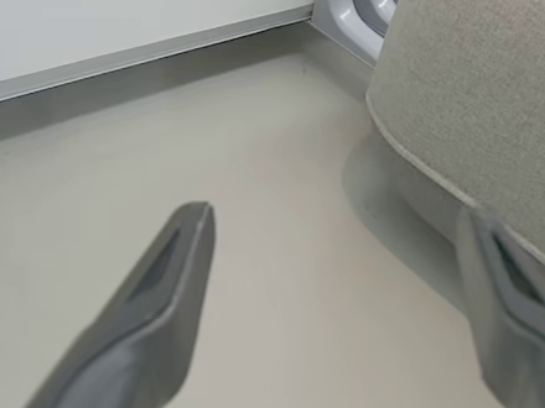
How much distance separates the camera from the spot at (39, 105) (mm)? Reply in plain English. The spot at (39, 105) appears at a camera distance of 654 mm.
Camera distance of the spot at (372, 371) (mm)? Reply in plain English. From the lens, the spot at (372, 371) is about 485 mm away.
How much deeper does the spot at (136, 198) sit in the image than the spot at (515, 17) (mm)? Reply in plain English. Taking the spot at (515, 17) as the reference, the spot at (136, 198) is farther away by 196 mm.
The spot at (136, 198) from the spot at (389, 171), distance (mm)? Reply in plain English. Straight-line distance, the spot at (136, 198) to the spot at (389, 171): 236 mm.
